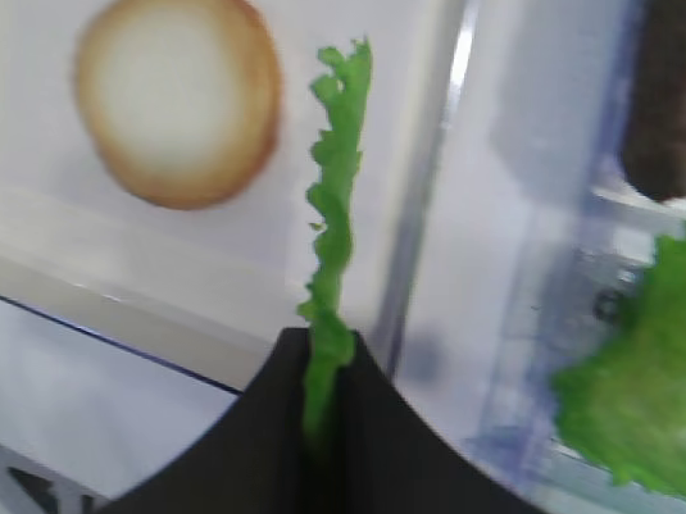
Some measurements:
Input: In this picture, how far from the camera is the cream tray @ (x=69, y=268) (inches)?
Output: 12.2 inches from the camera.
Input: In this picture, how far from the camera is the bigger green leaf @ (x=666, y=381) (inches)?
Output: 6.9 inches from the camera.
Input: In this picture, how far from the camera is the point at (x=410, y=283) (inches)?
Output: 10.1 inches from the camera.
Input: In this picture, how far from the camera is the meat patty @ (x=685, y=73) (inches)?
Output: 5.4 inches from the camera.
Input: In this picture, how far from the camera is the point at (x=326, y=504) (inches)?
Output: 3.9 inches from the camera.
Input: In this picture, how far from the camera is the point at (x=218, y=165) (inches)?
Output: 9.9 inches from the camera.
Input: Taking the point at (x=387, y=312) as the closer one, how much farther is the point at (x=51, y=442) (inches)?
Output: Something like 2.7 inches.
